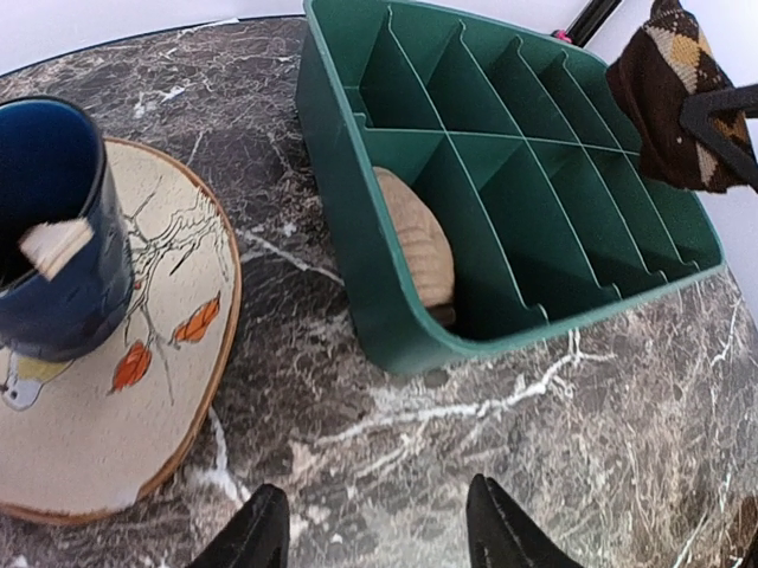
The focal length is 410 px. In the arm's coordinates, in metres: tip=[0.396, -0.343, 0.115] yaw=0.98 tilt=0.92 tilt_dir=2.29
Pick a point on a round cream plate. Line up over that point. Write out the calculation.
Round cream plate: pixel (98, 426)
Spot straight below the gripper: (311, 486)
Offset right in the image ≈ -0.103 m
Offset up in the image ≈ 0.017 m
Image right, in the arm's axes = (cos(yaw), sin(yaw)) = (cos(0.98), sin(0.98)) = (0.557, 0.830)
Image up, in the arm's axes = (-sin(yaw), cos(yaw)) = (-0.830, 0.557)
Move = offset right * image right + offset up * image up = -0.103 * (0.557, 0.830) + 0.017 * (-0.830, 0.557) = (-0.071, -0.076) m
New position = tip + move = (0.396, -0.343) + (-0.071, -0.076) = (0.325, -0.419) m
Distance to move = sqrt((-0.071)^2 + (-0.076)^2) = 0.104 m
Lined up already (within 0.02 m)? 0.104 >= 0.02, so no
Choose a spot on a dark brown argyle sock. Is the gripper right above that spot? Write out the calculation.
Dark brown argyle sock: pixel (667, 64)
Spot straight below the gripper: (311, 486)
Offset right in the image ≈ 0.122 m
Offset up in the image ≈ 0.158 m
Image right, in the arm's axes = (cos(yaw), sin(yaw)) = (cos(0.98), sin(0.98)) = (0.557, 0.830)
Image up, in the arm's axes = (-sin(yaw), cos(yaw)) = (-0.830, 0.557)
Move = offset right * image right + offset up * image up = 0.122 * (0.557, 0.830) + 0.158 * (-0.830, 0.557) = (-0.063, 0.189) m
New position = tip + move = (0.396, -0.343) + (-0.063, 0.189) = (0.333, -0.154) m
Distance to move = sqrt((-0.063)^2 + 0.189^2) = 0.199 m
Lined up (within 0.02 m)? 0.199 >= 0.02, so no
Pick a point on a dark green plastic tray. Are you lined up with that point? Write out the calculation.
Dark green plastic tray: pixel (495, 117)
Spot straight below the gripper: (311, 486)
Offset right in the image ≈ 0.097 m
Offset up in the image ≈ 0.213 m
Image right, in the arm's axes = (cos(yaw), sin(yaw)) = (cos(0.98), sin(0.98)) = (0.557, 0.830)
Image up, in the arm's axes = (-sin(yaw), cos(yaw)) = (-0.830, 0.557)
Move = offset right * image right + offset up * image up = 0.097 * (0.557, 0.830) + 0.213 * (-0.830, 0.557) = (-0.123, 0.199) m
New position = tip + move = (0.396, -0.343) + (-0.123, 0.199) = (0.273, -0.144) m
Distance to move = sqrt((-0.123)^2 + 0.199^2) = 0.234 m
Lined up (within 0.02 m)? 0.234 >= 0.02, so no
